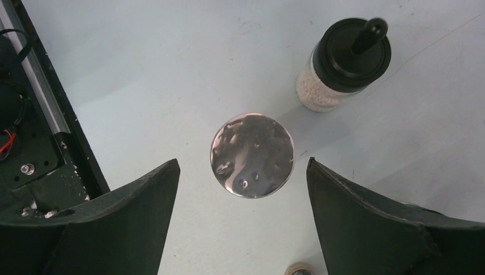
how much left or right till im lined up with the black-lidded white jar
Right 3.6 inches.
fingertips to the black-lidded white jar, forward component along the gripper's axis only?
4.0 inches.
